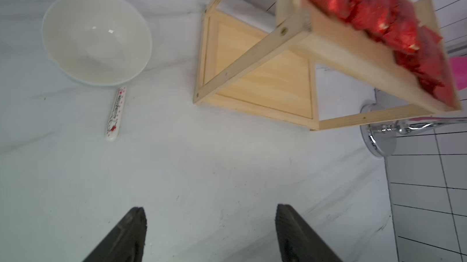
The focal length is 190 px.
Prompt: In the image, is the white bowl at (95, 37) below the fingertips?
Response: no

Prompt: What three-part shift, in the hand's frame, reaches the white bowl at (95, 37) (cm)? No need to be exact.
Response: 16 centimeters left / 4 centimeters up / 23 centimeters forward

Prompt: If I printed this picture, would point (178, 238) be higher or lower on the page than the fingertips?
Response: lower

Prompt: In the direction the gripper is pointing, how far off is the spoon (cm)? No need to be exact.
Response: ~18 centimeters

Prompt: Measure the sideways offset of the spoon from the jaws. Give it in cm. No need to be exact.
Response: 13 centimeters left

